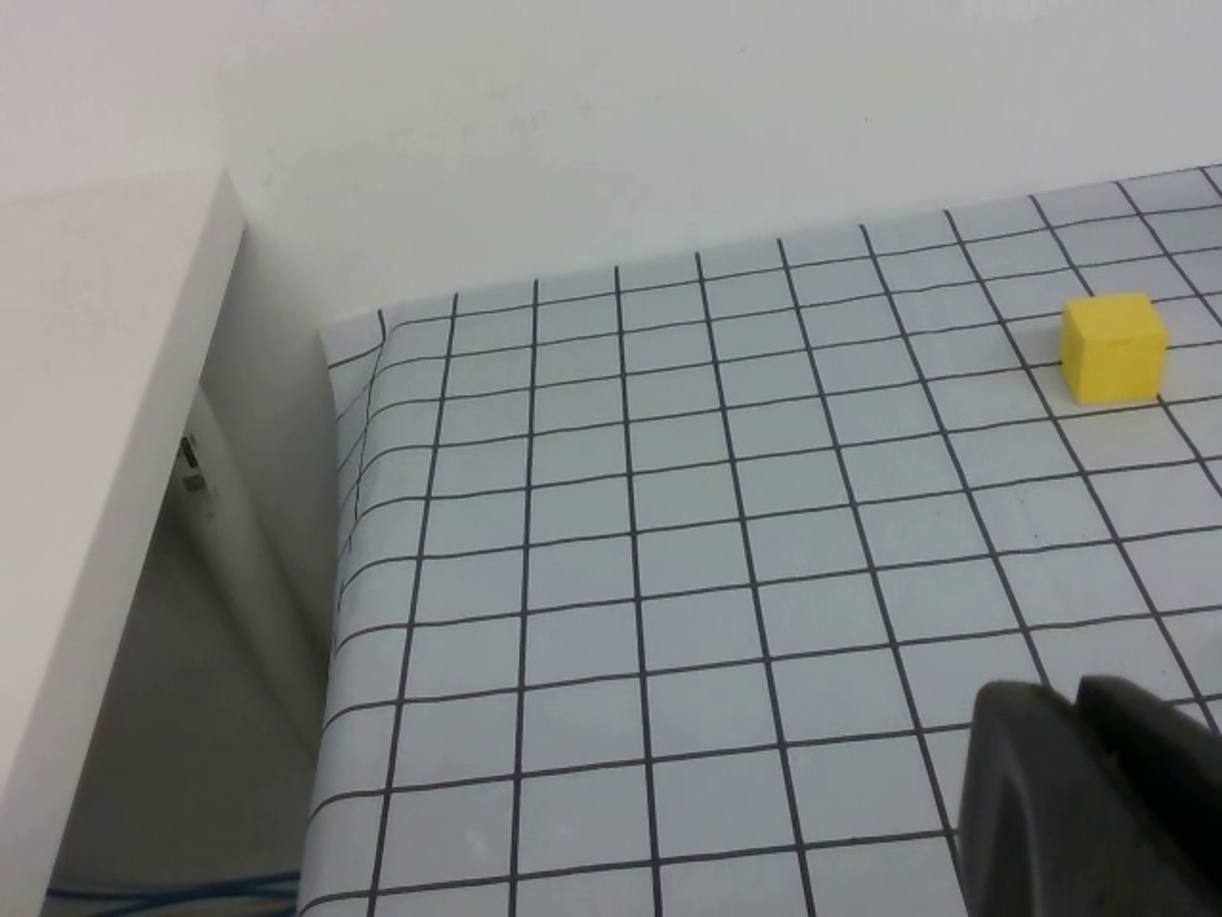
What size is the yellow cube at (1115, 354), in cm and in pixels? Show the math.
Physical span ≈ 5.2 cm
Edge pixels: (1115, 295), (1115, 400)
Apparent span = 400 - 295 = 105 px
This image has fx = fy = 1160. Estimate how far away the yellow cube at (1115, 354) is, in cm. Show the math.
Distance = focal length × physical span / apparent span = 1160 × 5.2 / 105 = 57.4 cm
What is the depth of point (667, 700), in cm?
47.8
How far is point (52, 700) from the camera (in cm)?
41.8
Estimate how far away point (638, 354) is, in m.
0.679
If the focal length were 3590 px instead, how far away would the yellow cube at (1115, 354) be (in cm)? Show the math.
Distance = focal length × physical span / apparent span = 3590 × 5.2 / 105 = 177.8 cm
